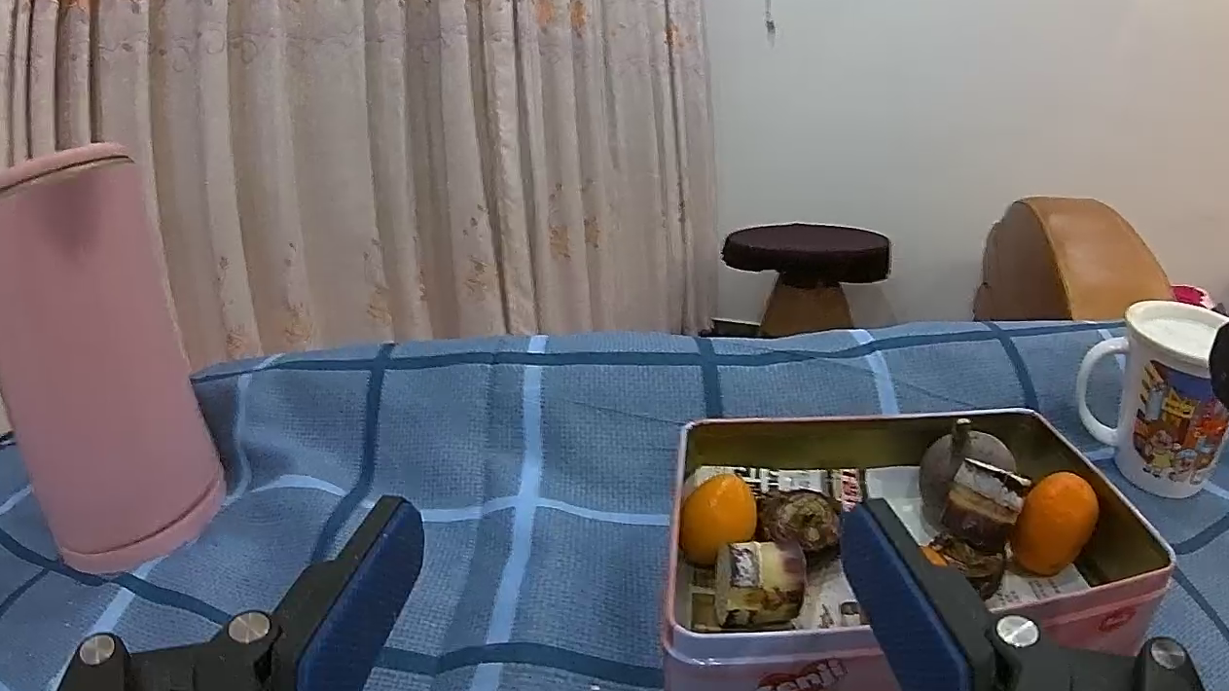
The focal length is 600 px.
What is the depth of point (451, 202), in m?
1.34
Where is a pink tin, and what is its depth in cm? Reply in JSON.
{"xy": [804, 678], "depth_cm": 16.0}
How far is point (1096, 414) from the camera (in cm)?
31.4
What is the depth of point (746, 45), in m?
2.35
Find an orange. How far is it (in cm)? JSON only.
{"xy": [722, 507], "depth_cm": 24.8}
